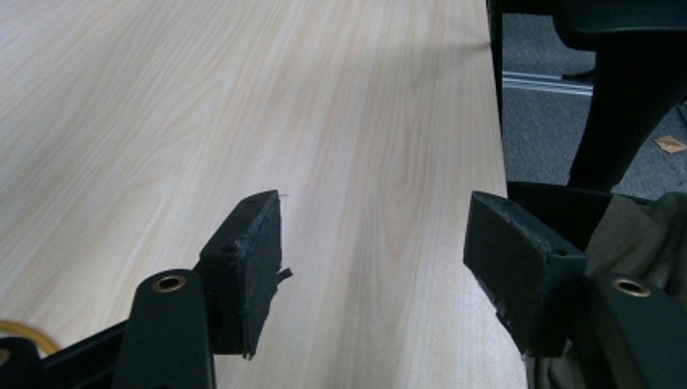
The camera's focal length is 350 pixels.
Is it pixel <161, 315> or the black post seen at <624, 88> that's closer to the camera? The nearer one is pixel <161, 315>.
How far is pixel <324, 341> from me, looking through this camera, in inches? Roughly 7.3 in from the viewpoint.
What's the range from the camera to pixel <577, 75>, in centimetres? 134.5 cm.
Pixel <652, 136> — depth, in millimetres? Close to 1150 mm.
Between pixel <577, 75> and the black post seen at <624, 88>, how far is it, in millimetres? Straight line: 1189 mm.
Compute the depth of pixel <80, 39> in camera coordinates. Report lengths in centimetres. That's 35.5 cm.
